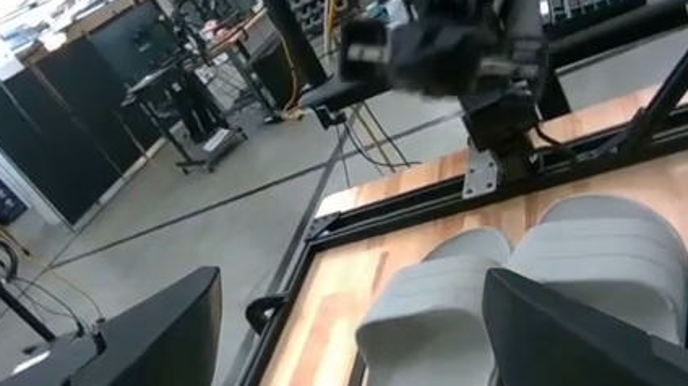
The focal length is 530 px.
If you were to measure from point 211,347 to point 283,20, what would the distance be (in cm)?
115.3

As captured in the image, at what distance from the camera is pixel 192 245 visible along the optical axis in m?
3.78

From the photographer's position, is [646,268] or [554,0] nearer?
[646,268]

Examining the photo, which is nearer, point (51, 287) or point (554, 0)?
point (554, 0)

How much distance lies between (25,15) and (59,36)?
0.34m

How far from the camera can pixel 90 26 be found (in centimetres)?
501.6

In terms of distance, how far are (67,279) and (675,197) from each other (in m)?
4.87

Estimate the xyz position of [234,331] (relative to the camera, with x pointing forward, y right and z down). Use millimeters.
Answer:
(2620, -557, 701)

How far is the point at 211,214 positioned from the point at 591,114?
3547 millimetres

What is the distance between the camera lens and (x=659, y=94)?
65.7 cm

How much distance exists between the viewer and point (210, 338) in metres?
0.09

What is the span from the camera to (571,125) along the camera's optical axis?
0.86 m

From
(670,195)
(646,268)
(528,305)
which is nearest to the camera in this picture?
(528,305)

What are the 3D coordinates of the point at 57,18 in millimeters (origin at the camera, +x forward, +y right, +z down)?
(4937, -2801, -1706)

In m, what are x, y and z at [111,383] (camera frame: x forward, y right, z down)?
(0.059, -0.027, 0.022)

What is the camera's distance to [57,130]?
5147 mm

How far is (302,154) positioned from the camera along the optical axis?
416.1 centimetres

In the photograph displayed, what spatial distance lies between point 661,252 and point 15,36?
5.79 meters

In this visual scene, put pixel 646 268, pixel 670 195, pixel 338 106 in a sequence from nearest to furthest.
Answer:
pixel 646 268 → pixel 670 195 → pixel 338 106

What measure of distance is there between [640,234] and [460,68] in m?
0.18

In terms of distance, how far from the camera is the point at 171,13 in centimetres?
510.5

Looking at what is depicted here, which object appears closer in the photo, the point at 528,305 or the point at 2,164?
the point at 528,305

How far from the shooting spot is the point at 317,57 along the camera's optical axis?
123.7 cm
